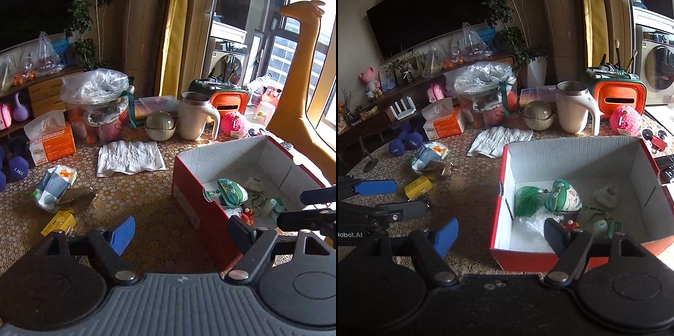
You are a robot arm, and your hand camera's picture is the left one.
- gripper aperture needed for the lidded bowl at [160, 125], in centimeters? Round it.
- 9 centimeters
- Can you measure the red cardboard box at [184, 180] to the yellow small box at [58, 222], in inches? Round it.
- 10 inches
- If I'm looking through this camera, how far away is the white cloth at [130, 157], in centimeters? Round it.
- 50 centimeters
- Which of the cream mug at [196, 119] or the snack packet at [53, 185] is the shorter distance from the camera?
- The snack packet
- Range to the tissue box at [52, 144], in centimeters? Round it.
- 42 centimeters
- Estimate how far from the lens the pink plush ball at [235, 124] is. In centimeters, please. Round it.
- 61 centimeters
